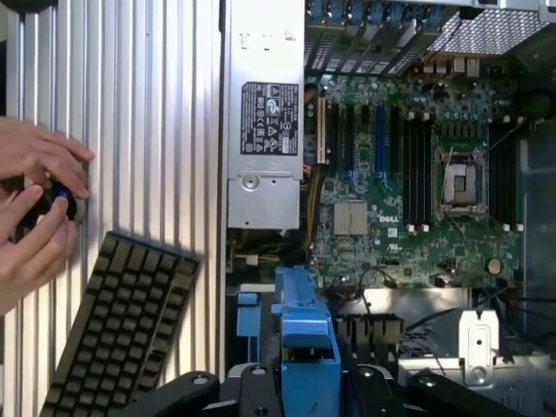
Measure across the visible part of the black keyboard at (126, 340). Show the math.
Real span: about 12.1 cm
Opposite edges: (74, 321), (166, 355)
Span in pixels = sqrt((166 - 74)^2 + (355 - 321)^2) = 98 px
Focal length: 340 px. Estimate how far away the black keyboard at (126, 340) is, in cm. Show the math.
Depth = focal length * real span / span in pixels = 340 * 12.1 / 98 = 42.0 cm
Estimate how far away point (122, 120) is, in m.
0.456
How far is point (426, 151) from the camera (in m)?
0.467
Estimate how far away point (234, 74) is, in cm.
29.9
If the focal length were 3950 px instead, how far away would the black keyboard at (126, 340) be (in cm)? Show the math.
Depth = focal length * real span / span in pixels = 3950 * 12.1 / 98 = 487.7 cm
